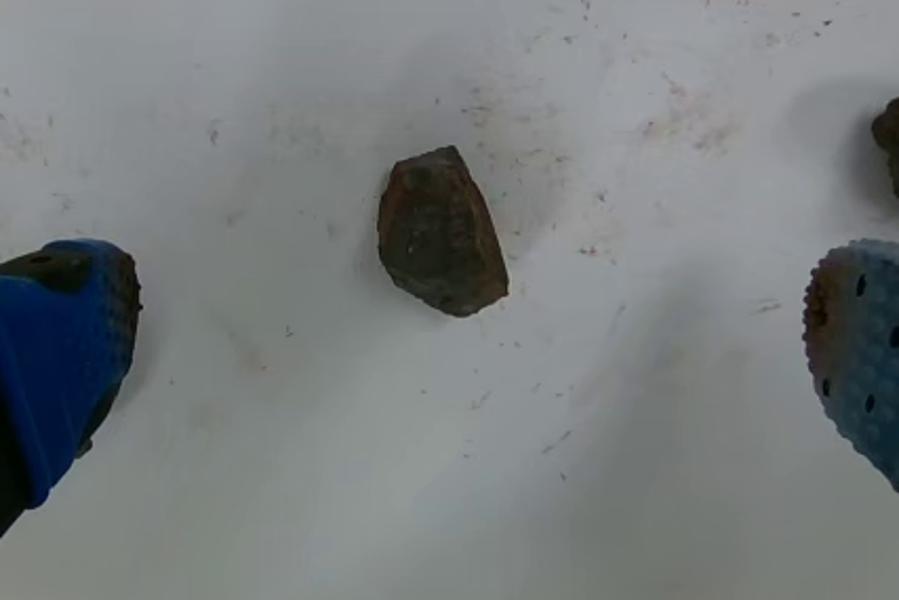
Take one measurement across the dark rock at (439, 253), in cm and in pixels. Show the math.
Actual size ≈ 2.8 cm
Edges: (408, 158), (461, 316)
Size in pixels = √((461 − 408)² + (316 − 158)²) = 167 px
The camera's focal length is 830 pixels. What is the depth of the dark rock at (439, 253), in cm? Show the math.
Depth = focal length × actual size / size in pixels = 830 × 2.8 / 167 = 13.9 cm
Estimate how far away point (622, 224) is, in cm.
14.7
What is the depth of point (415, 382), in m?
0.158
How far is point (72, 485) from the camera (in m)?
0.162
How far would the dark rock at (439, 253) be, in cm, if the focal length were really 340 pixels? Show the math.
Depth = focal length × actual size / size in pixels = 340 × 2.8 / 167 = 5.7 cm
